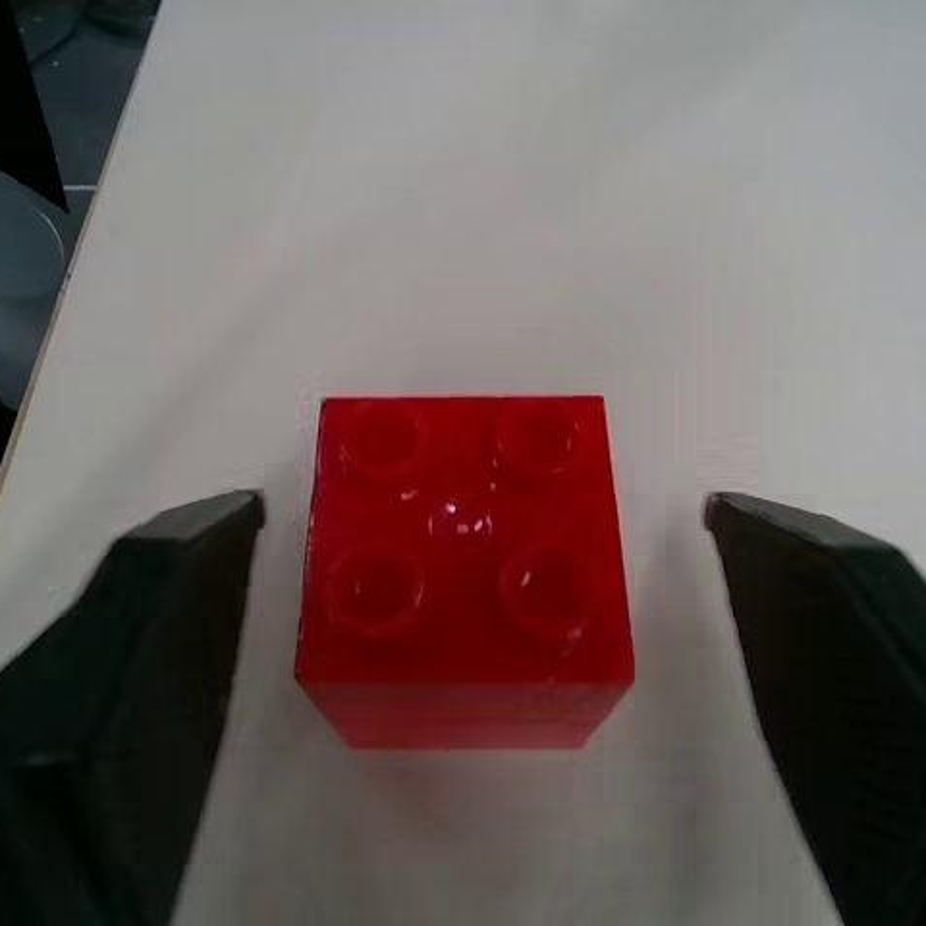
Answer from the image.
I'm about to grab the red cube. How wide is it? Around 32 mm
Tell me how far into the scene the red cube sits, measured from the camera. Around 78 mm
